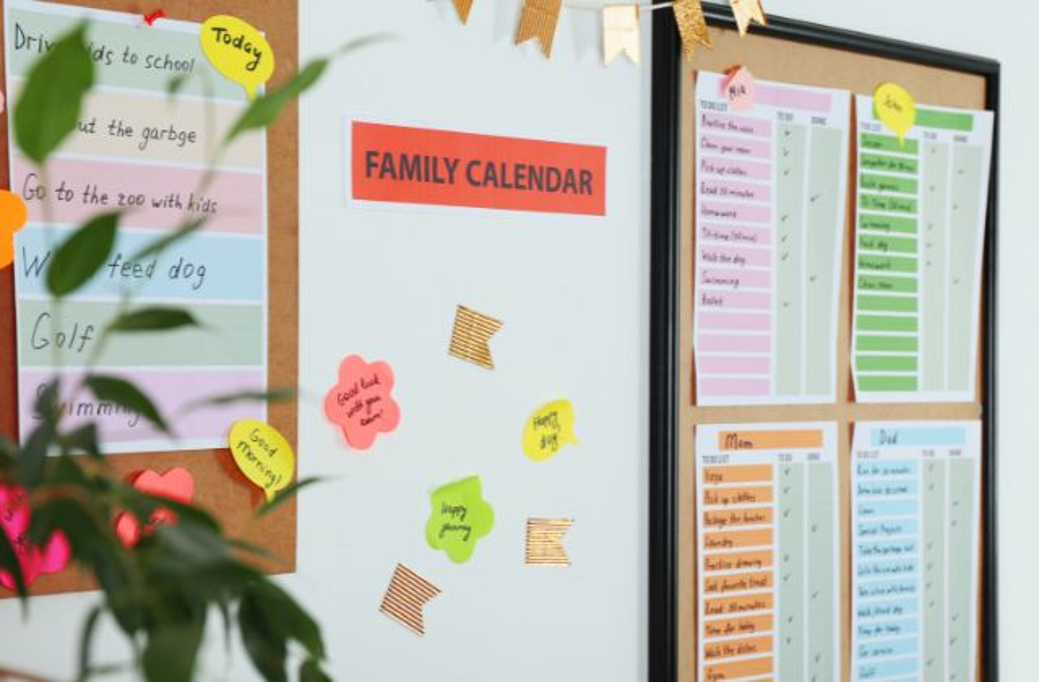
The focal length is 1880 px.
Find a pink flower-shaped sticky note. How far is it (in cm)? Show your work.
Pixel: (362, 401)
Edge pixels: (359, 356), (364, 448)
Span in pixels = √((364 − 359)² + (448 − 356)²) = 92 px
Real span ≈ 7.2 cm
Depth = focal length × real span / span in pixels = 1880 × 7.2 / 92 = 147.1 cm
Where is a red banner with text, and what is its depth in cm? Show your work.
Pixel: (474, 169)
Edge pixels: (351, 159), (604, 182)
Span in pixels = √((604 − 351)² + (182 − 159)²) = 254 px
Real span ≈ 20.4 cm
Depth = focal length × real span / span in pixels = 1880 × 20.4 / 254 = 151.0 cm
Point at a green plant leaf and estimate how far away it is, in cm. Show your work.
Pixel: (54, 96)
Edge pixels: (28, 156), (83, 25)
Span in pixels = √((83 − 28)² + (156 − 25)²) = 142 px
Real span ≈ 7.4 cm
Depth = focal length × real span / span in pixels = 1880 × 7.4 / 142 = 98.0 cm
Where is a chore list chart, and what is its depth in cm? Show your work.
Pixel: (768, 241)
Edge pixels: (762, 403), (775, 85)
Span in pixels = √((775 − 762)² + (403 − 85)²) = 318 px
Real span ≈ 28.0 cm
Depth = focal length × real span / span in pixels = 1880 × 28.0 / 318 = 165.5 cm
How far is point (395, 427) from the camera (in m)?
1.481
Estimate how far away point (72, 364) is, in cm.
136.3
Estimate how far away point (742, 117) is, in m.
1.639
